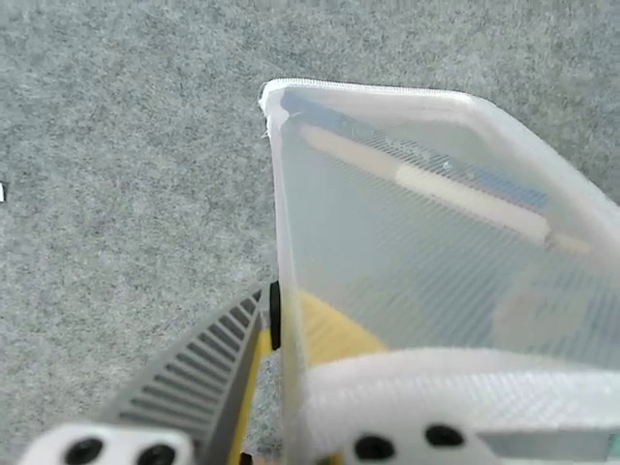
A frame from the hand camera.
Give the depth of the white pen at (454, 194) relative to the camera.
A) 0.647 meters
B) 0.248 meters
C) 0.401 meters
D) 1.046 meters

B

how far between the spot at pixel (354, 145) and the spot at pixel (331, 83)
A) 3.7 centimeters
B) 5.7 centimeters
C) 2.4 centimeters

A

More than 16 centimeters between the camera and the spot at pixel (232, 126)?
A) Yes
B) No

A

